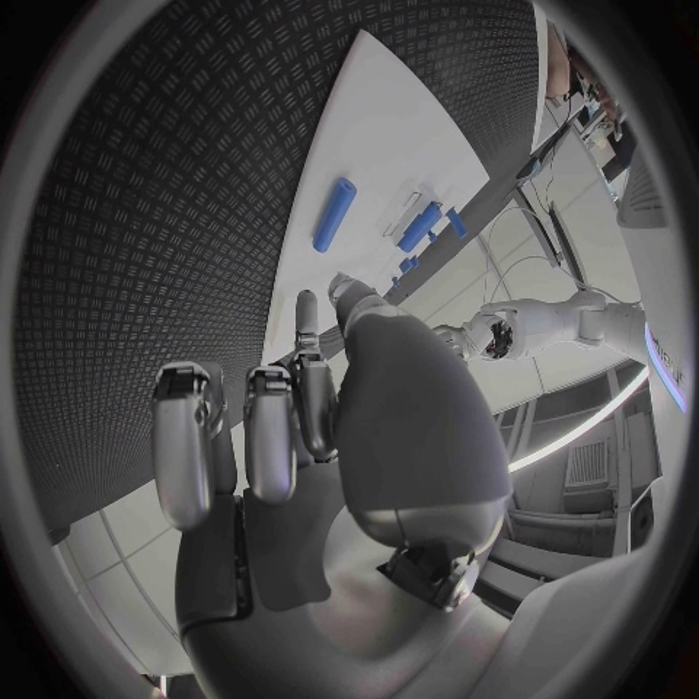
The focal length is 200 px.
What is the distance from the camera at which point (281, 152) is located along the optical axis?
78 millimetres

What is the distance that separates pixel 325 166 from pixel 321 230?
0.127 ft

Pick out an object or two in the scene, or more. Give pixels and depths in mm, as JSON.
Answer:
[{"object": "pin", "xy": [337, 214], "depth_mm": 118}]

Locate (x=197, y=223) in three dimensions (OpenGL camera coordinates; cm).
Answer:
(-7.5, 5.2, -7.7)

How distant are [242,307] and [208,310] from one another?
0.035 m

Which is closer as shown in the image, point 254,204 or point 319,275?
point 254,204

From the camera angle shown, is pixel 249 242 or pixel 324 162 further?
pixel 249 242

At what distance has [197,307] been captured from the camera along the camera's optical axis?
0.123 m

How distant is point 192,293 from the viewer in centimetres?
11.0

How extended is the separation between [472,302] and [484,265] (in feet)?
1.100

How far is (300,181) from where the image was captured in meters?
0.097

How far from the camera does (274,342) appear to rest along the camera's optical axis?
28.6 centimetres

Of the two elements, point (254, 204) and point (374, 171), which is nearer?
point (254, 204)

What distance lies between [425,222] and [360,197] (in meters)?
0.096

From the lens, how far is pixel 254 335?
228 mm

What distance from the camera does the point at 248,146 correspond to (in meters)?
0.065

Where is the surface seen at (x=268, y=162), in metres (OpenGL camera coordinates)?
(-0.038, 0.075, -0.078)

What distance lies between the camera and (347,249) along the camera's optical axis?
7.81 inches
